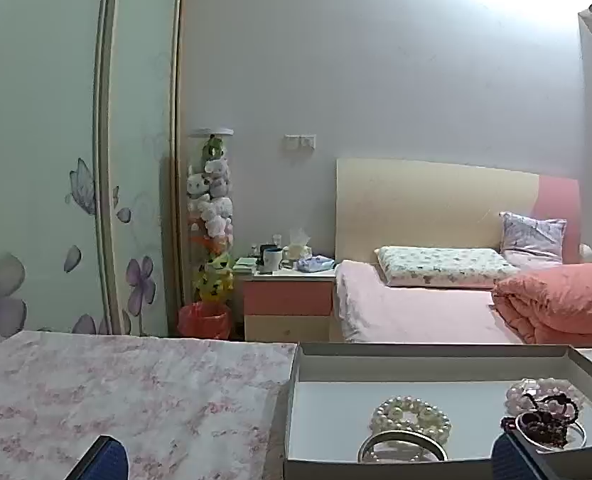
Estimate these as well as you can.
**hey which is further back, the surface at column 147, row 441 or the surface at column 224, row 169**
The surface at column 224, row 169

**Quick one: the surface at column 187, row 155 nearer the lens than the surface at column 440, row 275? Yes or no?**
No

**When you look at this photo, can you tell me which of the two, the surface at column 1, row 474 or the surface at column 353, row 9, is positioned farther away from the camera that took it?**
The surface at column 353, row 9

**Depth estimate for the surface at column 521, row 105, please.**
2.29 m

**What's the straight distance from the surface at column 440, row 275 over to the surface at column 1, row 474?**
1.89 m

